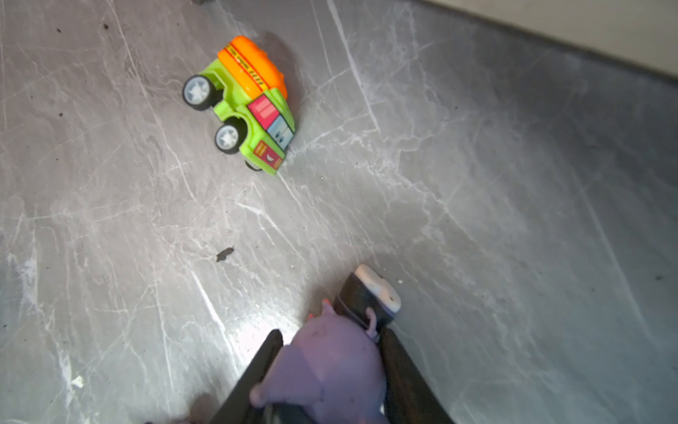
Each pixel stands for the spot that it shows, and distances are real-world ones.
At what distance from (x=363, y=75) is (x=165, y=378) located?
0.570 ft

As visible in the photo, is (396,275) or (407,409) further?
(396,275)

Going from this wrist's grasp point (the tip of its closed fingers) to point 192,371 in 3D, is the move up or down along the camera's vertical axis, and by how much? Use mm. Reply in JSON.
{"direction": "down", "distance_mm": 28}

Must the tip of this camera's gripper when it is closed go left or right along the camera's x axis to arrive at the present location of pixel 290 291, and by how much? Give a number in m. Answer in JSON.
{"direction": "left", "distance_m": 0.018}

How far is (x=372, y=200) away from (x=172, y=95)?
123mm

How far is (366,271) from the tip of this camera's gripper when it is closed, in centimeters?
3.0

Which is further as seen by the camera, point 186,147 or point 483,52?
point 186,147

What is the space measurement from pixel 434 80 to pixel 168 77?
0.466 feet

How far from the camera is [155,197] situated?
0.130 metres

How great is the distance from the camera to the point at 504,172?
0.100 m

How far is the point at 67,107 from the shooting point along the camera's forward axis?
14.7cm

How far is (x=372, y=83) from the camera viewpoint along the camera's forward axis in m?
0.113

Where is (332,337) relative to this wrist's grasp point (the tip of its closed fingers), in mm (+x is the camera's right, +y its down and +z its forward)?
(2, -9, -15)

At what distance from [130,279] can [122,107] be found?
0.093 meters

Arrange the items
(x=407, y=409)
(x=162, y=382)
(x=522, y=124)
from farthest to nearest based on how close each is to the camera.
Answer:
1. (x=162, y=382)
2. (x=522, y=124)
3. (x=407, y=409)

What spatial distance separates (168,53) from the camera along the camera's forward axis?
0.444 feet

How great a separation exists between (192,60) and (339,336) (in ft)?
0.493

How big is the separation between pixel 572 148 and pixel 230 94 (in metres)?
0.140

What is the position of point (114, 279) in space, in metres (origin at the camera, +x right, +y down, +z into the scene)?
(-0.120, 0.039, 0.132)

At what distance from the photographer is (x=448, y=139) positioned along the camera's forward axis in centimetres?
10.5

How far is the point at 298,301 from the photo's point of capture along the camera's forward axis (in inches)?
4.41

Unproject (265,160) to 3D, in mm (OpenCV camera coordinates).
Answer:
(-28, -18, 100)

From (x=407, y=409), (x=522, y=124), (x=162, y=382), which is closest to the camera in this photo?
(x=407, y=409)

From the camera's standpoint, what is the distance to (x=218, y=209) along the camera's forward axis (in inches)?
4.84

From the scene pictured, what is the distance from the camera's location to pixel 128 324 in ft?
0.421

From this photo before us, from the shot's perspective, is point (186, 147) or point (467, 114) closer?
point (467, 114)

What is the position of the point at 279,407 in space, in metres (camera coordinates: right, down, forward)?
(-0.014, 0.053, 0.067)
